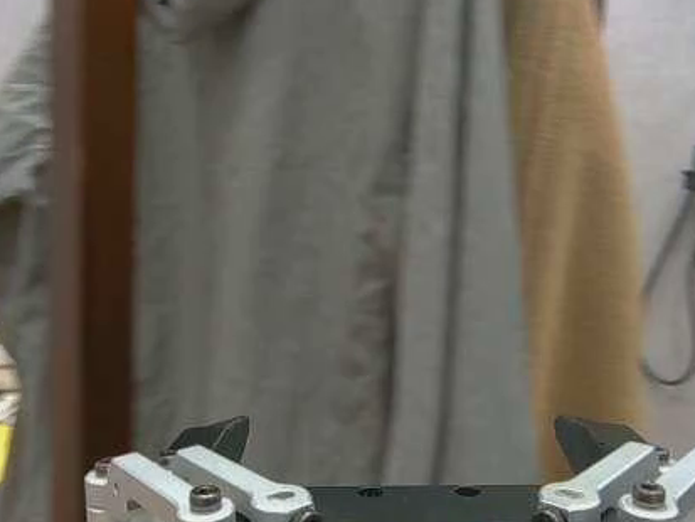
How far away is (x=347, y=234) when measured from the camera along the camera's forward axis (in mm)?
390

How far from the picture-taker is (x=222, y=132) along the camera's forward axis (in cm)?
43.6

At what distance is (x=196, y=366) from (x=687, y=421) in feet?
4.707

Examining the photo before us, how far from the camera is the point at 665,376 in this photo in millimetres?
1501

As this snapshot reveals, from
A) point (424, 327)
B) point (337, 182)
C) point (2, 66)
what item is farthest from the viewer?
point (2, 66)

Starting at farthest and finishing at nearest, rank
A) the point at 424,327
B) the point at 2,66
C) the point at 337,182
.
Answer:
the point at 2,66
the point at 337,182
the point at 424,327

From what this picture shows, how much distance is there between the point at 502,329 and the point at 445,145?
0.101 m

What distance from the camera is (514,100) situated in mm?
383

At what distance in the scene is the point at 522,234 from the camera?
1.251ft

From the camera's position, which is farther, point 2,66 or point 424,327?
point 2,66

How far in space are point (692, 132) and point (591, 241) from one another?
1.271 metres

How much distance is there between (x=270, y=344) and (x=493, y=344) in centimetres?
16.2

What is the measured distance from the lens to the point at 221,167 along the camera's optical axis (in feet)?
1.434

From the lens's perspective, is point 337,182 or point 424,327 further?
point 337,182

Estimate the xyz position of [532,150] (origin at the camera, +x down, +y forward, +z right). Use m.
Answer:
(-0.069, 0.382, 0.117)

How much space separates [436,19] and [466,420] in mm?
212

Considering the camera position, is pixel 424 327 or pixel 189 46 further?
pixel 189 46

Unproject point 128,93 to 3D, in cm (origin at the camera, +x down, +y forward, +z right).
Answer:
(-12.2, 44.4, -15.9)

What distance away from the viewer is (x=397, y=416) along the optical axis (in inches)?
12.56

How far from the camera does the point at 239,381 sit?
42.6cm

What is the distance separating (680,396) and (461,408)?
142.3 cm

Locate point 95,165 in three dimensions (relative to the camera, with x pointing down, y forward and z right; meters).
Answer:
(-0.068, 0.437, -0.180)

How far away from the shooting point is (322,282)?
0.401 meters
